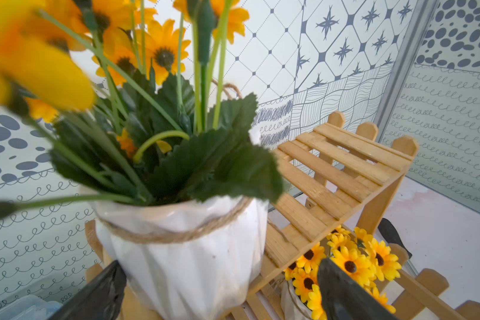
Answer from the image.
Q: how far is the white ribbed sunflower pot at pixel (293,302) off the gripper line vertically in the hand cam
Use cm. Number only. Use signs: + is down.
A: +21.0
Q: Side of the white ribbed sunflower pot at pixel (293,302) with respect to the end effector: left or right?
A: right
Q: Distance the end effector must still advance to come level with the white ribbed sunflower pot at pixel (293,302) in cm? Number only.
A: 10.2
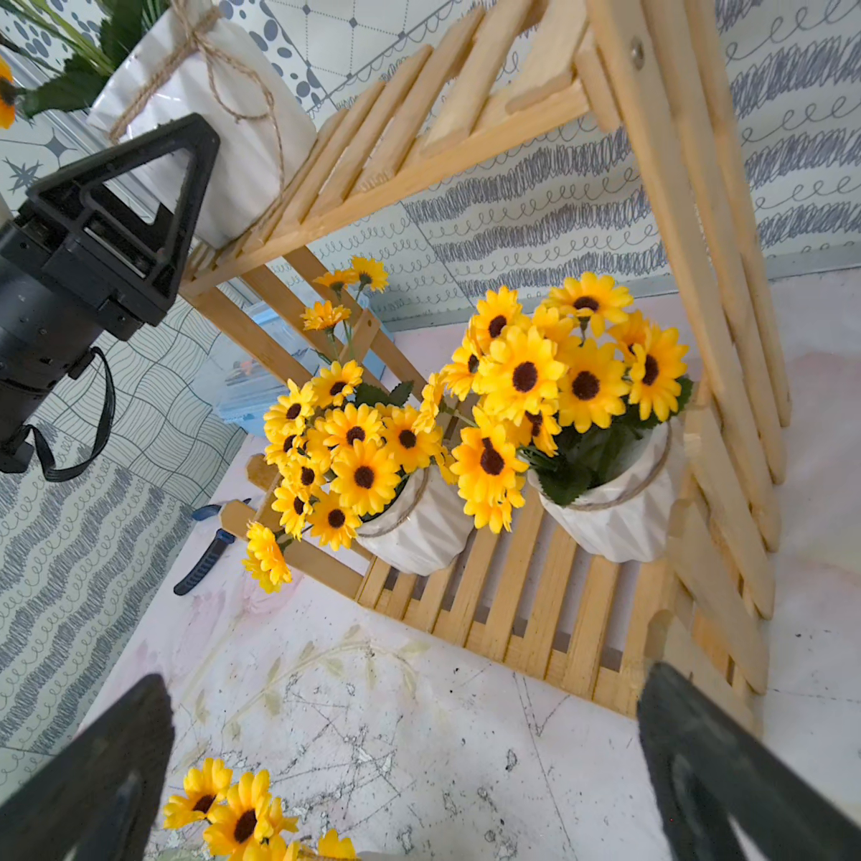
Q: Side of the white ribbed sunflower pot at pixel (613,518) with respect to the end effector: left or right?
A: right
Q: Distance the end effector must still advance to come level with the white ribbed sunflower pot at pixel (613,518) in cm? Number only.
A: 13.8
